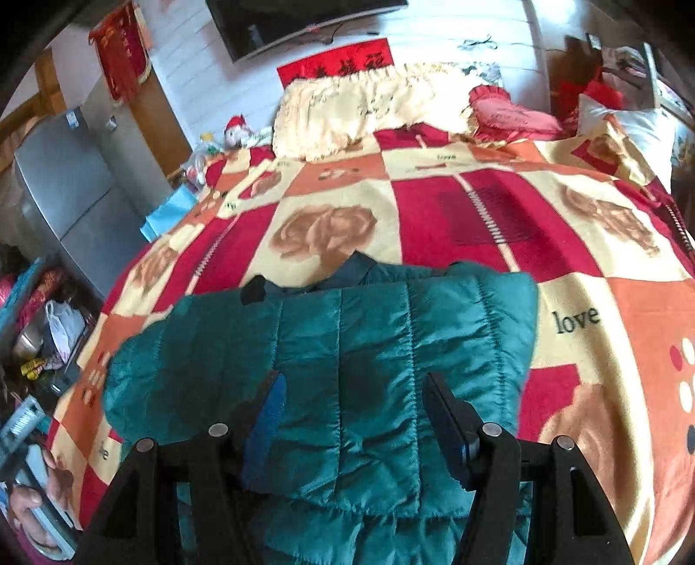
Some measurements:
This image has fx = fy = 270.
<question>Let me know the depth of the surface at [358, 388].</question>
<answer>16.8 cm</answer>
<question>Estimate the camera's range to the surface at [422, 178].</question>
<answer>47.3 cm</answer>
<question>How far would I have to move to get from the surface at [358, 388] to the surface at [407, 233] in a straight line?</question>
<answer>26.5 cm</answer>
<question>Tell me: the surface at [407, 233] or the surface at [269, 109], which is nearer the camera?</question>
<answer>the surface at [407, 233]</answer>
<question>Please tell me the depth of the surface at [134, 183] as seen from the camera.</question>
<answer>129.2 cm</answer>
<question>Depth of the surface at [296, 112] from the viewer?</question>
<answer>78.2 cm</answer>
<question>Is the gap between the camera and the surface at [183, 329] smaller than 11 cm? Reply YES or NO.</question>
<answer>NO</answer>
